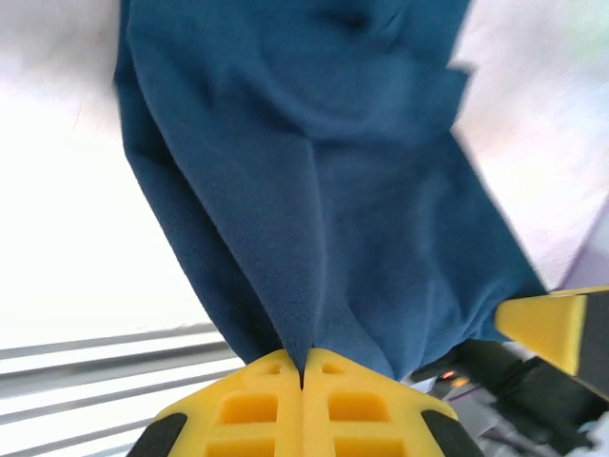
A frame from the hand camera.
<question>Which object lies further away from the lens, the point at x=223, y=81 or the point at x=384, y=35?</question>
<answer>the point at x=384, y=35</answer>
<question>Identify the one closer to the camera: the point at x=73, y=156 or the point at x=216, y=199.</question>
<answer>the point at x=216, y=199</answer>
